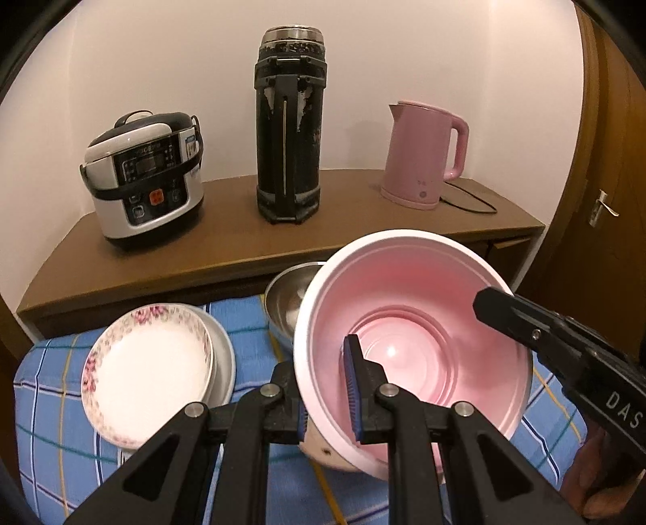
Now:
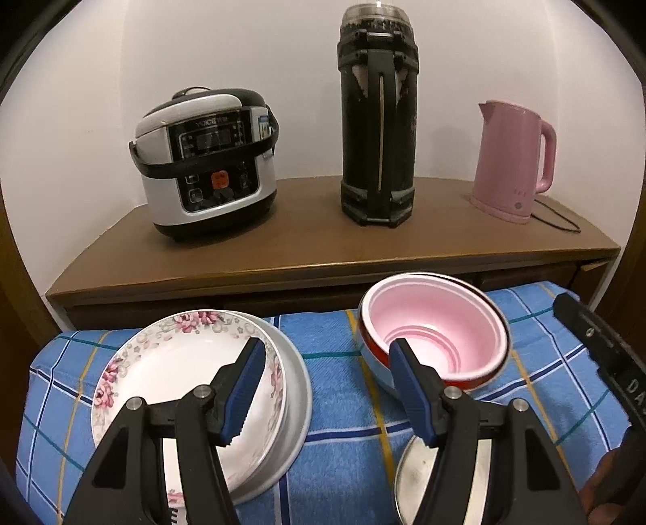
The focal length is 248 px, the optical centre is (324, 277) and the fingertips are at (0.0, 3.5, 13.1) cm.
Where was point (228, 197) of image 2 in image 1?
[164, 210]
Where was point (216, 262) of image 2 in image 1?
[158, 265]
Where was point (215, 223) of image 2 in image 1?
[155, 232]
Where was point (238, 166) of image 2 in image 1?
[170, 184]
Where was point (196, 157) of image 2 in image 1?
[137, 181]
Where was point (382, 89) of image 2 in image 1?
[284, 112]
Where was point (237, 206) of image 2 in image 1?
[171, 217]
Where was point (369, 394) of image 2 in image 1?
[275, 356]
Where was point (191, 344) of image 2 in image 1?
[147, 332]
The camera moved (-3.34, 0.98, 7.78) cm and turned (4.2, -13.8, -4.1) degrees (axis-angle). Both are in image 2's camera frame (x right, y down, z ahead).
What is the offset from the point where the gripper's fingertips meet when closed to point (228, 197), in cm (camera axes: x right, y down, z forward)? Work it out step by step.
Same point in image 1: (164, 210)
Lens distortion: too large to triangulate
Depth by eye ≈ 28.3 cm
Right of the camera ≈ -12.1 cm
Down from the camera ≈ -10.1 cm
From the fingertips = (right, down, depth) − fingertips = (-12.1, -10.1, 28.3) − (0.0, 3.5, 13.1) = (-12.1, -13.6, 15.2) cm
Is that point where the fingertips would close? no
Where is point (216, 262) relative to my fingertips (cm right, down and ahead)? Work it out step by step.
Same point in image 1: (158, 265)
Lens distortion: too large to triangulate
Depth by eye ≈ 26.8 cm
Right of the camera ≈ -12.6 cm
Down from the camera ≈ -1.8 cm
From the fingertips = (right, down, depth) − fingertips = (-12.6, -1.8, 26.8) − (0.0, 3.5, 13.1) = (-12.6, -5.3, 13.7) cm
Is that point where the fingertips would close? no
